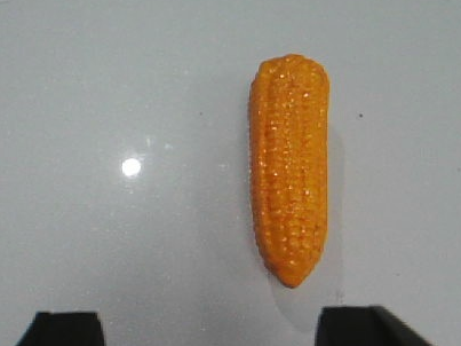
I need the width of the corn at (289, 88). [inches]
Approx. 1.5 in.
